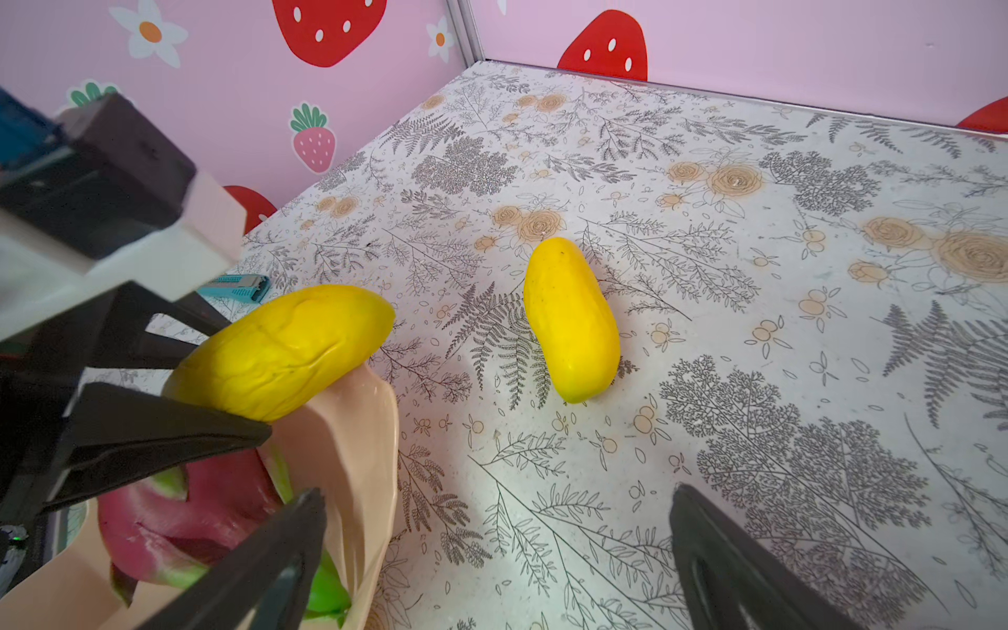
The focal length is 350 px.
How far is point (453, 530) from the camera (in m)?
0.22
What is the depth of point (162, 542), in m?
0.18
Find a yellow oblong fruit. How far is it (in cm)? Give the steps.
Position in the image: (568, 311)
Edges: (541, 243), (600, 393)
Apparent span = √((600 − 541)² + (393 − 243)²) = 161 px
Real span ≈ 10.7 cm
Distance from the camera = focal length × real span / apparent span = 350 × 10.7 / 161 = 23.3 cm
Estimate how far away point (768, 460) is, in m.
0.19
